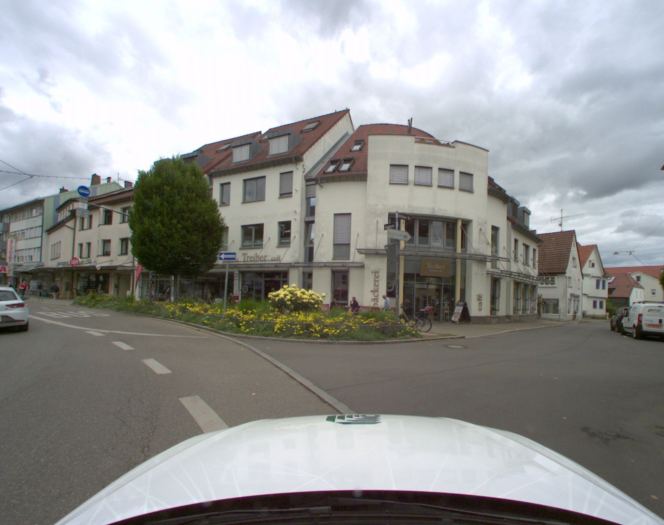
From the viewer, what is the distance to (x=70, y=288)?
112 feet

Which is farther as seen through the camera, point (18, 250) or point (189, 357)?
point (18, 250)

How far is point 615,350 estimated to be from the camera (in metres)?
9.68

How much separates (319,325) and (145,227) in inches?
477

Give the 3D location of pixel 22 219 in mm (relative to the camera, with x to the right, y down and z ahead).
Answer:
(-41304, -5524, 47296)

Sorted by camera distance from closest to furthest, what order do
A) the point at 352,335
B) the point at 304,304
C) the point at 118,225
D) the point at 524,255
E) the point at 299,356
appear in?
1. the point at 299,356
2. the point at 352,335
3. the point at 304,304
4. the point at 524,255
5. the point at 118,225

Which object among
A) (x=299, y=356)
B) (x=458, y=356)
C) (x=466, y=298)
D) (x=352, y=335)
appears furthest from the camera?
(x=466, y=298)

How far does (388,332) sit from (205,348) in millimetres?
5516

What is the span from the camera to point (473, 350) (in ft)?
28.4

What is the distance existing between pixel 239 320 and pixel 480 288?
14937mm

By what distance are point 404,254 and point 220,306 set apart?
10.2 meters

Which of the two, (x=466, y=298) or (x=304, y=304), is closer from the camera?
(x=304, y=304)

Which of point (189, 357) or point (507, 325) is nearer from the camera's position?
point (189, 357)

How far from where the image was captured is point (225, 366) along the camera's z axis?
6.31 meters

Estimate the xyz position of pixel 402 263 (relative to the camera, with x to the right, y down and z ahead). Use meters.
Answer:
(4.12, 0.07, 19.04)

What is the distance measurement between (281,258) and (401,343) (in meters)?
13.7

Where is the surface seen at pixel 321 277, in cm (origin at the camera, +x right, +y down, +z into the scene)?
(-55, 96, 2023)

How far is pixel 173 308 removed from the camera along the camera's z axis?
48.9 ft

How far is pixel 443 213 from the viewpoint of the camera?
19440mm

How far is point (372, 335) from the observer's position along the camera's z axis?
9.89 metres

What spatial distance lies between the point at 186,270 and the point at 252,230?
7.91 meters

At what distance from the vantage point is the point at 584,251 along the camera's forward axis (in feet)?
145

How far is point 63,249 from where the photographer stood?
3611 cm
